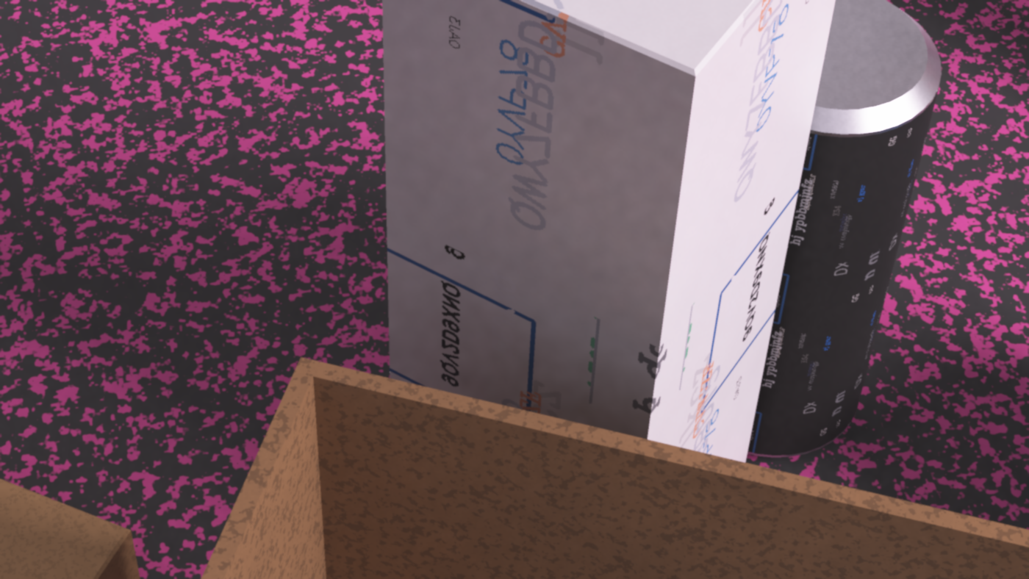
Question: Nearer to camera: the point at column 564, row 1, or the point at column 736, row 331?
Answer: the point at column 564, row 1

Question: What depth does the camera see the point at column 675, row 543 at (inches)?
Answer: 17.7 inches

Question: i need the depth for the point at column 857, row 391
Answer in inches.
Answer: 22.6 inches

